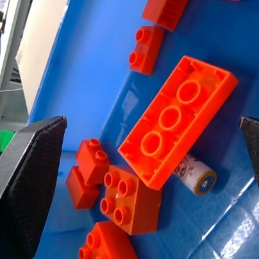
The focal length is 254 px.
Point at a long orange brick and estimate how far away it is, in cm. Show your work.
Location: (179, 122)
Edge pixels: (136, 173), (213, 66)
Span in pixels = sqrt((213 - 136)^2 + (173 - 66)^2) = 132 px
Actual span ≈ 6.3 cm
Depth = focal length * actual span / span in pixels = 254 * 6.3 / 132 = 12.1 cm
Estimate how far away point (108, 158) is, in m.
0.204
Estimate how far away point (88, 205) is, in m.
0.203
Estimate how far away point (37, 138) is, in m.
0.076
